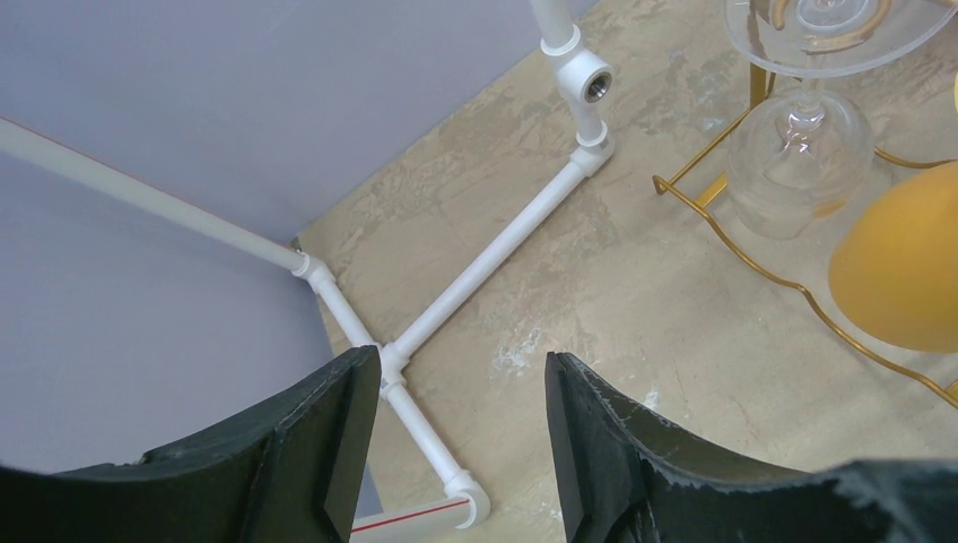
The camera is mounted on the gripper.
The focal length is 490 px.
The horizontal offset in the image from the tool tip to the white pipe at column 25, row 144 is 35.3 centimetres to the left.
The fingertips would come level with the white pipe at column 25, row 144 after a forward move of 24.9 centimetres.
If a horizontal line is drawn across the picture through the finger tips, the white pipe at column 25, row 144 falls above it.
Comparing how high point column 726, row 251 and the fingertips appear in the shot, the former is higher.
